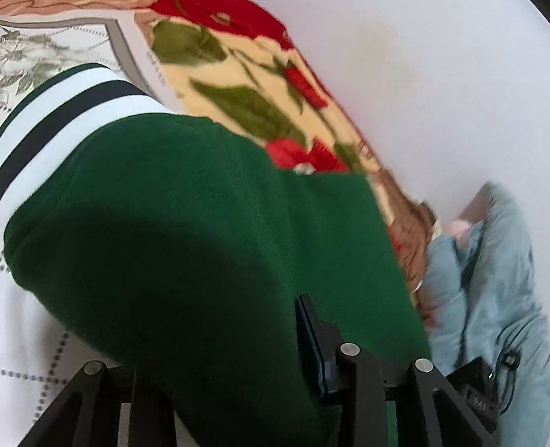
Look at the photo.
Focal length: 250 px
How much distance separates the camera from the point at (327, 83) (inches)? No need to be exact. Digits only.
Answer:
33
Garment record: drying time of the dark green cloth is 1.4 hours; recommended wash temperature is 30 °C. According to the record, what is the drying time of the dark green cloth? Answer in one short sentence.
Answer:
Its drying time is 1.4 hours.
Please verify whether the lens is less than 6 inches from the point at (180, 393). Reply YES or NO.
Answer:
YES
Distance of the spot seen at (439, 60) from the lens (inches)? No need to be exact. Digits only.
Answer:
24
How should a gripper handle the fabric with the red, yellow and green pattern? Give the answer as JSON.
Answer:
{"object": "patterned fabric", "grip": "pinch a fold gently", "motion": "lift slowly", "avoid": "snagging or tugging sharply"}
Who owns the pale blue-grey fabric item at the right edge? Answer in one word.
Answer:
Unknown
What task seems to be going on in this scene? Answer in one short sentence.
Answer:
A gripper seems to be picking up or moving a piece of cloth.
